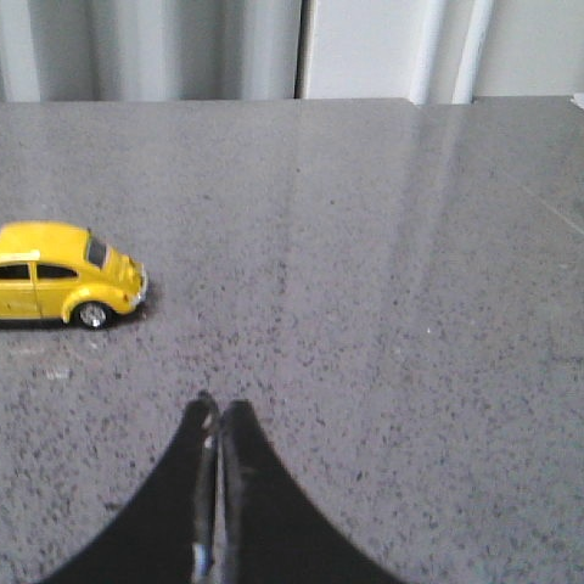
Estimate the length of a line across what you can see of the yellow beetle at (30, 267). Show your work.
Real span ≈ 4.8 cm
Opposite edges: (29, 221), (32, 318)
Span in pixels = √((32 - 29)² + (318 - 221)²) = 97 px
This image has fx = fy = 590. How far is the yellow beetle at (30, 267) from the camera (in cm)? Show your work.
Distance from the camera = focal length × real span / span in pixels = 590 × 4.8 / 97 = 29.2 cm
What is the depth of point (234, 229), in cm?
38.4
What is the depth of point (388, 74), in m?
0.624
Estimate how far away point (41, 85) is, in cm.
60.4
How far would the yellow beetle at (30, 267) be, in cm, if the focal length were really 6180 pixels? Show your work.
Distance from the camera = focal length × real span / span in pixels = 6180 × 4.8 / 97 = 305.8 cm
